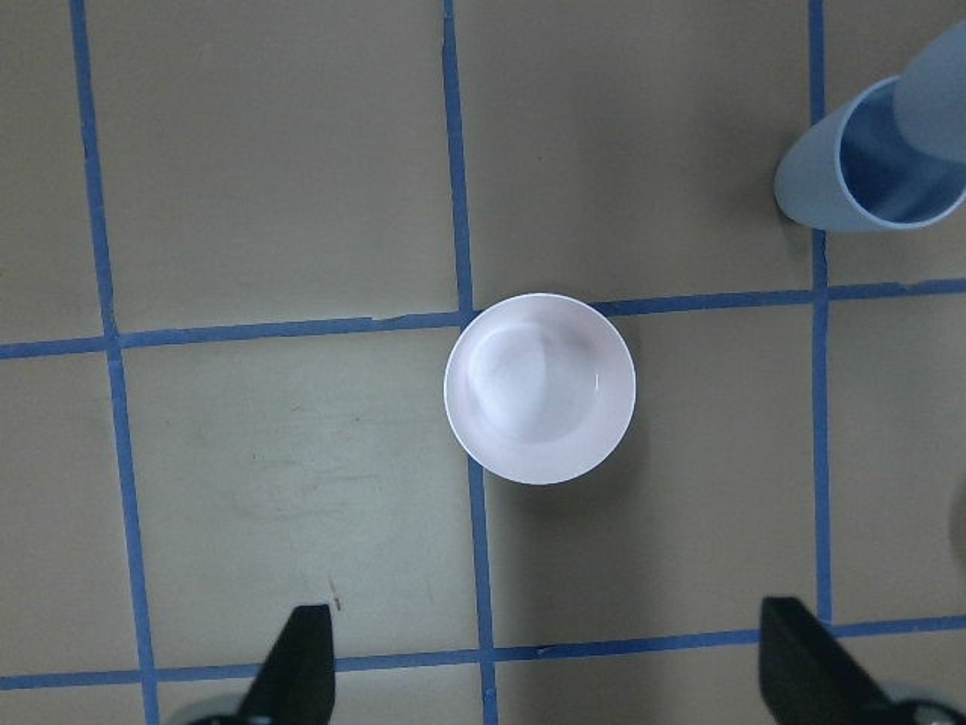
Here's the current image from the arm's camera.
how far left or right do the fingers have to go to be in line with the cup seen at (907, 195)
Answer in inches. 9.1 in right
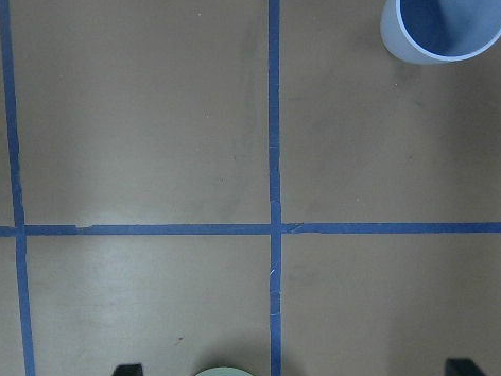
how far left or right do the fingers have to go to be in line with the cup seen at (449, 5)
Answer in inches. 5.9 in right
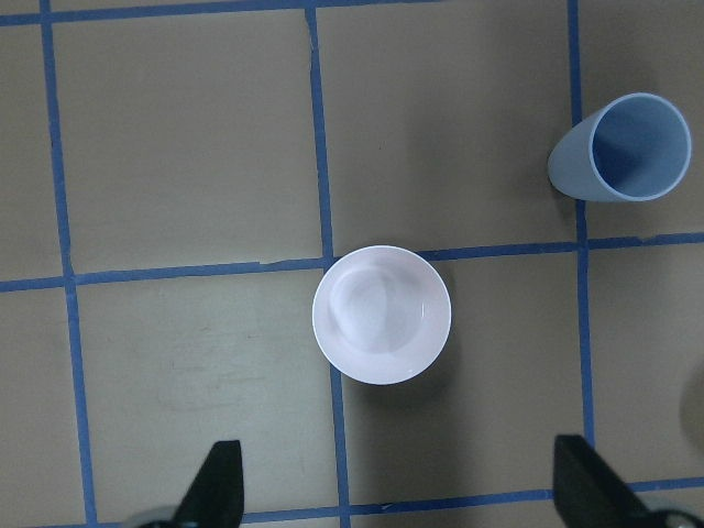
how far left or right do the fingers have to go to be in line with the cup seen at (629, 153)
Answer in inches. 8.7 in right
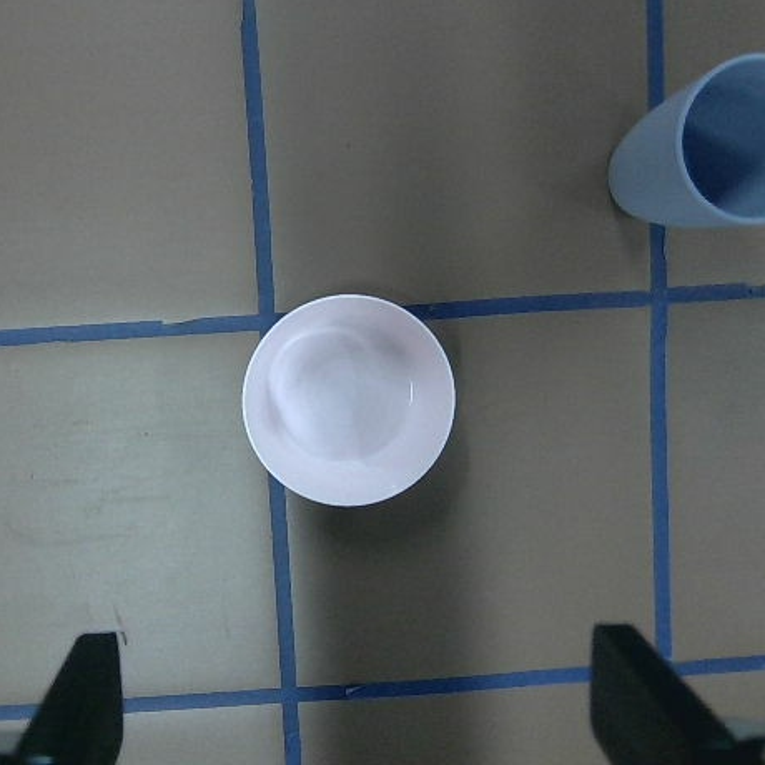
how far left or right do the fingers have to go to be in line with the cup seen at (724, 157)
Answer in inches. 9.0 in right
